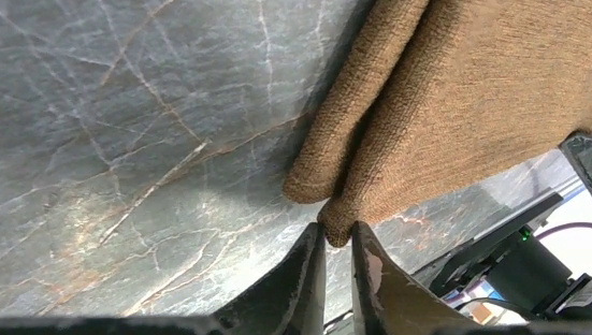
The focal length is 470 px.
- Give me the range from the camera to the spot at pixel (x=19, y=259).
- 9.7 cm
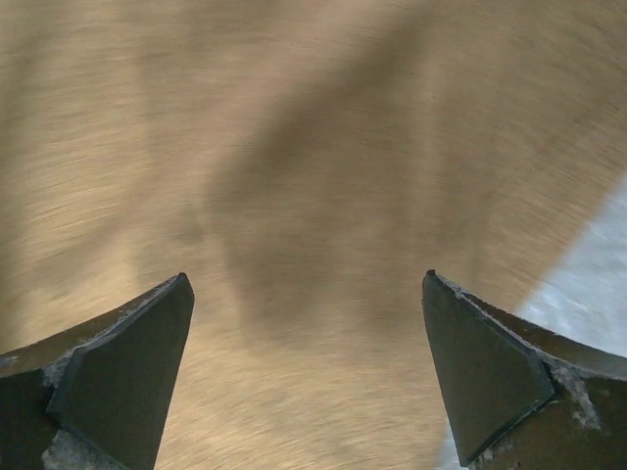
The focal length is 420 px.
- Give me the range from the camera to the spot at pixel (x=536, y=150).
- 17.1 cm
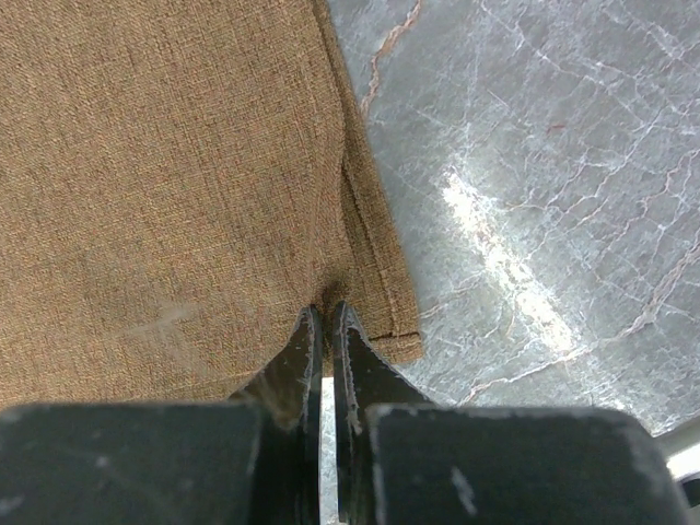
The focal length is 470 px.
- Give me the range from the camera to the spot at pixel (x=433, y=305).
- 16.4 cm
